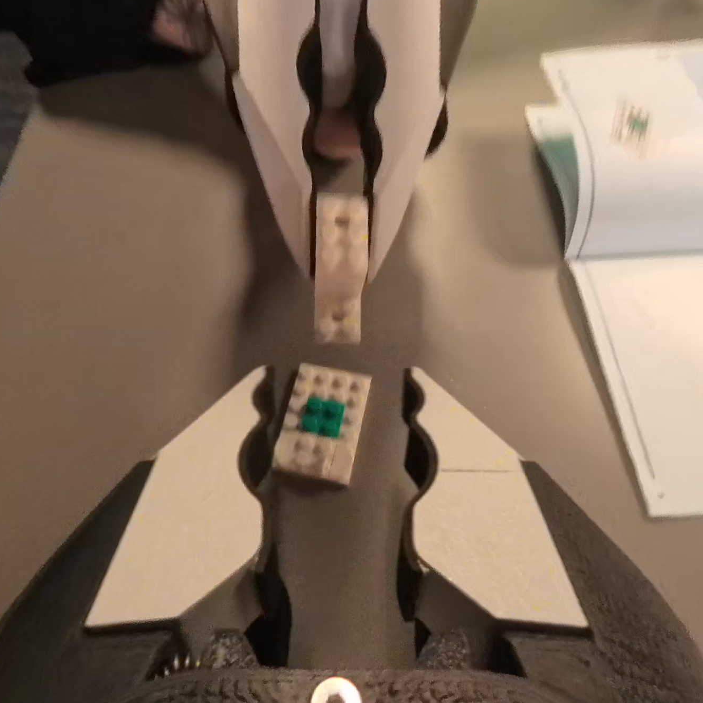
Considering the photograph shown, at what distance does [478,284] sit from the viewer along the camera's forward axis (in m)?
0.218

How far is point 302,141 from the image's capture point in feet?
0.477

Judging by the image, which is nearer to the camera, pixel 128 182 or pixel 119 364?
pixel 119 364

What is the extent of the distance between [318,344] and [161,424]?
7.7cm

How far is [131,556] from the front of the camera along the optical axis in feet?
0.220

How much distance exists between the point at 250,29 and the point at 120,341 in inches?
5.19

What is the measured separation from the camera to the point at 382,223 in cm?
14.5

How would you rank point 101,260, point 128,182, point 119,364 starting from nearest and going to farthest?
point 119,364, point 101,260, point 128,182

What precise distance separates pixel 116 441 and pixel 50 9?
0.273 metres

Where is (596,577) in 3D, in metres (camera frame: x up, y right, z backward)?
(-0.037, 0.040, -0.065)

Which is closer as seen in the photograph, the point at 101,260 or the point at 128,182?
the point at 101,260

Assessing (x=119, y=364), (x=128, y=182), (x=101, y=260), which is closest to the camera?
(x=119, y=364)

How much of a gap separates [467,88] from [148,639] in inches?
13.19

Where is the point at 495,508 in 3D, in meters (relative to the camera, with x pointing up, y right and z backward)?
(-0.030, 0.027, -0.079)

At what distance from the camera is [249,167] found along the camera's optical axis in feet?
0.851

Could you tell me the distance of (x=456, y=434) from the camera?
3.96 inches

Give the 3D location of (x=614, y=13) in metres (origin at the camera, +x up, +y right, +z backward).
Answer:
(0.236, 0.187, -0.346)

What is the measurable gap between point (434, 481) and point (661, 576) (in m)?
0.130

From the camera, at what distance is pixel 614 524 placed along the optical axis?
159mm

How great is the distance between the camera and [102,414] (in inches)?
7.04

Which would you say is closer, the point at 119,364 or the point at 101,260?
the point at 119,364

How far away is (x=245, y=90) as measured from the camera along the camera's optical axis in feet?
0.476
